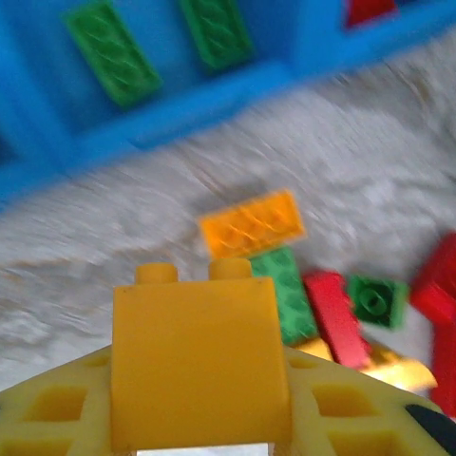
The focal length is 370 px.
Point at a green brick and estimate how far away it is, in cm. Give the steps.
Location: (118, 62)
Opposite edges: (91, 66), (132, 38)
Apparent size = sqrt((132 - 91)**2 + (66 - 38)**2) = 50 px
Physical size ~ 3.2 cm
Depth = focal length * physical size / apparent size = 370 * 3.2 / 50 = 23.7 cm
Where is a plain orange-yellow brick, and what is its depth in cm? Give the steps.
Location: (200, 377)
Opposite edges: (111, 359), (282, 349)
Apparent size = sqrt((282 - 111)**2 + (359 - 349)**2) = 171 px
Physical size ~ 3.2 cm
Depth = focal length * physical size / apparent size = 370 * 3.2 / 171 = 6.9 cm
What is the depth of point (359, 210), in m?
0.273
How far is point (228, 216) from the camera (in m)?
0.244
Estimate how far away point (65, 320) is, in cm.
25.2
